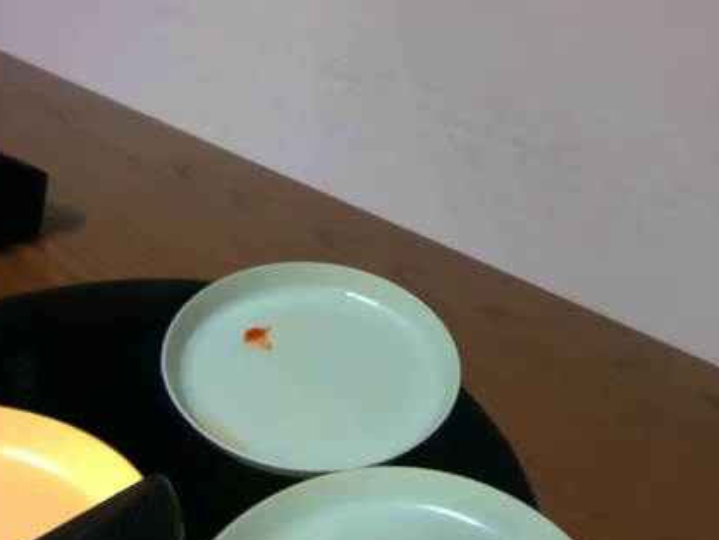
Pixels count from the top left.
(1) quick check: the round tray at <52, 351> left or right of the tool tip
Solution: Easy: left.
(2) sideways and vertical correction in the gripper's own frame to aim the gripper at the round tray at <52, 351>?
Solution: It's 23.2 cm left and 9.0 cm down in the gripper's frame.
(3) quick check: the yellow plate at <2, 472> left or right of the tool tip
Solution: Easy: left.
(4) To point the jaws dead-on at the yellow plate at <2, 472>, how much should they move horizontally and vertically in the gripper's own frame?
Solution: You'd move 19.6 cm left and 9.9 cm down.
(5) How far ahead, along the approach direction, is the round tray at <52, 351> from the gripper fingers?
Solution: Roughly 21.6 cm ahead of the tips.
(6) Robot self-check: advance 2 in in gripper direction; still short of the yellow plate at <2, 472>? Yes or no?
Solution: yes
